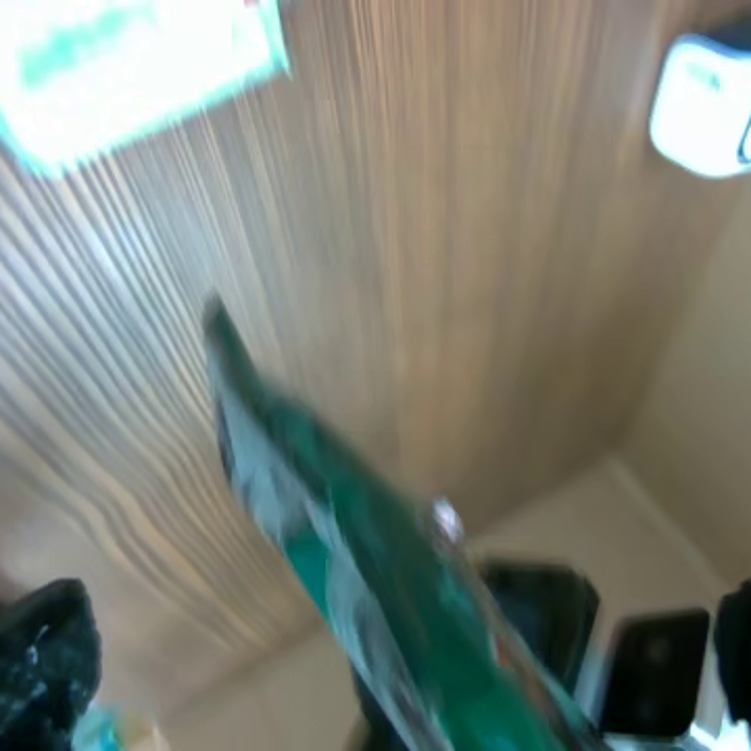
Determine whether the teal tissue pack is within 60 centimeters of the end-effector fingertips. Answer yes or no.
Yes.

